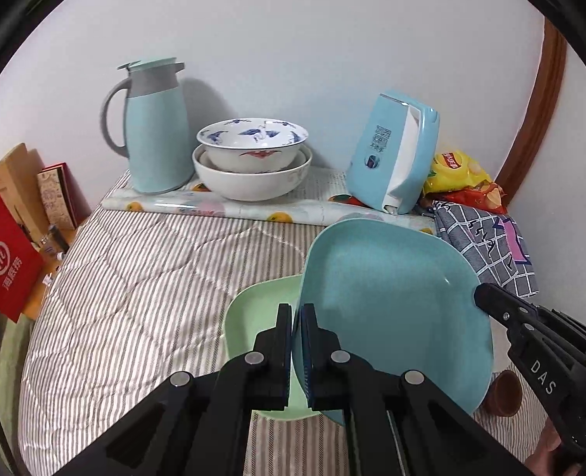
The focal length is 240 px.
- Please compare the spot at pixel column 177, row 179 and the teal thermos jug near column 155, row 128 and say which is nearer to the camera. Answer in JSON.
- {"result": "teal thermos jug near column 155, row 128"}
- Please compare the teal square plate near column 395, row 314 and the spot at pixel column 234, row 69 and say which is nearer to the camera. Answer in JSON.
- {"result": "teal square plate near column 395, row 314"}
- Please compare the light green plate near column 256, row 322 and the spot at pixel column 384, row 201 and say which is nearer to the camera. Answer in JSON.
- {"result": "light green plate near column 256, row 322"}
- Please compare the spot at pixel column 289, row 226 and the spot at pixel column 298, row 190 and say which is nearer to the camera. Answer in JSON.
- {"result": "spot at pixel column 289, row 226"}
- Please compare the spot at pixel column 293, row 247 and the spot at pixel column 213, row 314 and say which is nearer to the camera. Answer in JSON.
- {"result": "spot at pixel column 213, row 314"}
- what's the real distance the teal square plate near column 395, row 314 to the light green plate near column 256, row 322
(Unit: centimetres) Answer in JSON.
- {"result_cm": 14.8}
